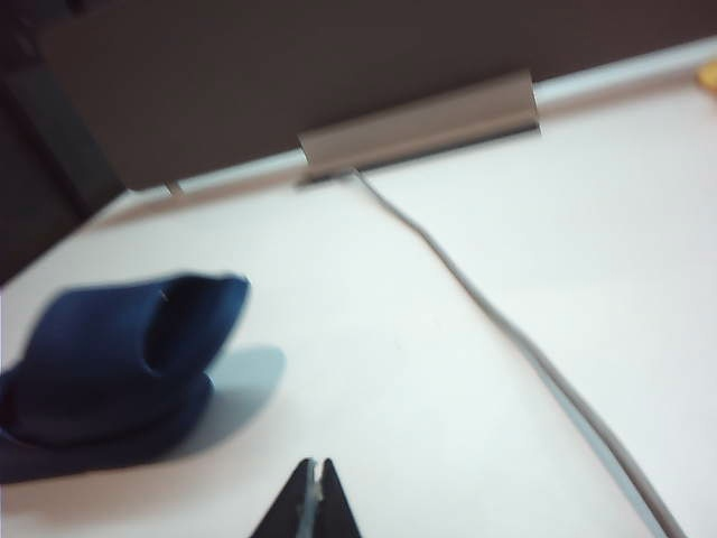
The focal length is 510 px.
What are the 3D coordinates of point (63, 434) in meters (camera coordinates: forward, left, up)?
(0.366, 0.216, -0.119)

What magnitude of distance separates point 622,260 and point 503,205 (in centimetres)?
15.8

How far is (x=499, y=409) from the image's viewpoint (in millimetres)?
312

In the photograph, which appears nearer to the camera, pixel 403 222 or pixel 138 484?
pixel 138 484

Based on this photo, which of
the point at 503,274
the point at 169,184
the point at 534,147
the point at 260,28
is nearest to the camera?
the point at 503,274

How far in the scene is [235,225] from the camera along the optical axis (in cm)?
75.5

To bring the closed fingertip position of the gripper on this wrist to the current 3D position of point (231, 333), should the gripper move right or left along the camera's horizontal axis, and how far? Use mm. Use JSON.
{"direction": "left", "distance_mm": 84}

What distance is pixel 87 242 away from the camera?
3.075ft

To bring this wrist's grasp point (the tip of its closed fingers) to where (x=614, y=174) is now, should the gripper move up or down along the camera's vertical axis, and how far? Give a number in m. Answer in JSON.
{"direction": "up", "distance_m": 0.129}

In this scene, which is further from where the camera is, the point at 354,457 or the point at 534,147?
the point at 534,147

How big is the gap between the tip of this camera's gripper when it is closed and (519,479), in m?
0.21

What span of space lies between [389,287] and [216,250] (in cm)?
32.3

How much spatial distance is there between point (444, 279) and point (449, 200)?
0.16 metres

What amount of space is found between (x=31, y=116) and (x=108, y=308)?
11.356 ft

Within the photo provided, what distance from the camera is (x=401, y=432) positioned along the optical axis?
1.061ft

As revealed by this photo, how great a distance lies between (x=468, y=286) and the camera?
426 millimetres

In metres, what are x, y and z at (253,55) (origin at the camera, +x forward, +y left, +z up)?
(0.811, 0.176, 0.336)

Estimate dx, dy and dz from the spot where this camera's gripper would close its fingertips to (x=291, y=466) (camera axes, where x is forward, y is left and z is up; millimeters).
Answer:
(234, 38, -92)

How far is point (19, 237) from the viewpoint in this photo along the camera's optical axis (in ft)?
10.35

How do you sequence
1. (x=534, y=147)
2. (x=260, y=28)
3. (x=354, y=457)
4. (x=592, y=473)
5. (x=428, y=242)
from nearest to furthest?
(x=592, y=473)
(x=354, y=457)
(x=428, y=242)
(x=534, y=147)
(x=260, y=28)

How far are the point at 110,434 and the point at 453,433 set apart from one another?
0.24 metres

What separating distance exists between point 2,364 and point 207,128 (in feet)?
1.62

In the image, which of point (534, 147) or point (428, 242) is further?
point (534, 147)

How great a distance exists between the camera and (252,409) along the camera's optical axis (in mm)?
391

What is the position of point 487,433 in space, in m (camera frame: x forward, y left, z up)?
(0.301, -0.072, -0.097)

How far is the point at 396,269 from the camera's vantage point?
493mm

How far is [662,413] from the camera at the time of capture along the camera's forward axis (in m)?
0.27
